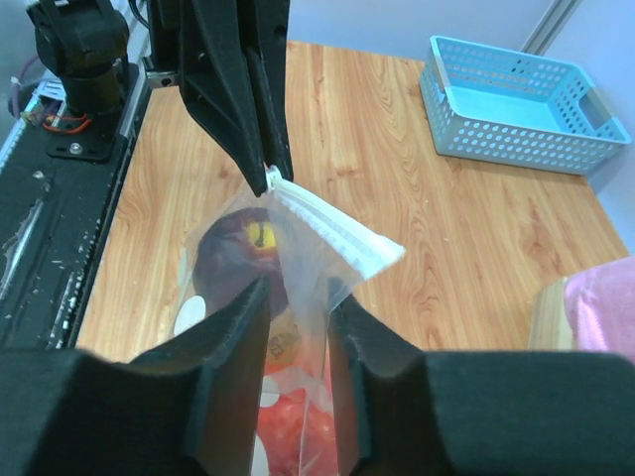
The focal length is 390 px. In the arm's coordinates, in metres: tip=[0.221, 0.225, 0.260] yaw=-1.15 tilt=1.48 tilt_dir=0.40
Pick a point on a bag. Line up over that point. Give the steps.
Bag: at (245, 243)
Where the gripper would land: (248, 410)
Offset right in the image ≈ -0.022 m
Offset up in the image ≈ 0.063 m
Image right, in the arm's axes = (cos(yaw), sin(yaw)) = (cos(-1.15), sin(-1.15)) = (0.408, -0.913)
Image up, in the arm's axes = (-sin(yaw), cos(yaw)) = (0.913, 0.408)
Move = offset right * image right + offset up * image up = -0.022 * (0.408, -0.913) + 0.063 * (0.913, 0.408) = (0.049, 0.046) m
New position = tip + move = (0.221, 0.225) + (0.049, 0.046) = (0.270, 0.271) m
Distance to move = sqrt(0.049^2 + 0.046^2) = 0.067 m
Lined up before the move (within 0.02 m)? 0.067 >= 0.02, so no
